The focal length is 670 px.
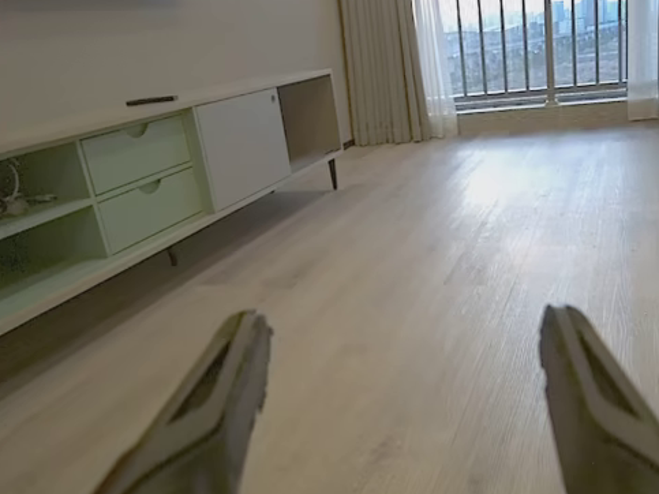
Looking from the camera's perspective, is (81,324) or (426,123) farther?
(426,123)

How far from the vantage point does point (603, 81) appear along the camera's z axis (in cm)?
352.2

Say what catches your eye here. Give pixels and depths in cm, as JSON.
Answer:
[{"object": "low TV cabinet", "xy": [127, 179], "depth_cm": 172.8}]

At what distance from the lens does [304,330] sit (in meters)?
1.564

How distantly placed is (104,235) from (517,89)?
272.5 cm

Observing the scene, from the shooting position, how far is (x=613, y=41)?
344.5cm

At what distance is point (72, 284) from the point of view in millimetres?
1561

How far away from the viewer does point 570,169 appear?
263.0 cm

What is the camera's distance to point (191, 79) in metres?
2.534

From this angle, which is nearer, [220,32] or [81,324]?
[81,324]

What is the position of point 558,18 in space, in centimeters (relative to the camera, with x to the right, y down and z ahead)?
(123.8, -123.3, 350.6)

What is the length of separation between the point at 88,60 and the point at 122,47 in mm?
165

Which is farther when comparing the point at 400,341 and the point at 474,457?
the point at 400,341

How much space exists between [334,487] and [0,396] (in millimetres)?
863

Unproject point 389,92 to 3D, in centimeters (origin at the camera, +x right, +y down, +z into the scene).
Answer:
(34.1, -86.8, 376.0)

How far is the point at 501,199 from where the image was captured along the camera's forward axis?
92.27 inches

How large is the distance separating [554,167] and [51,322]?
76.36 inches

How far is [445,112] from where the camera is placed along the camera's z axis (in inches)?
147.30
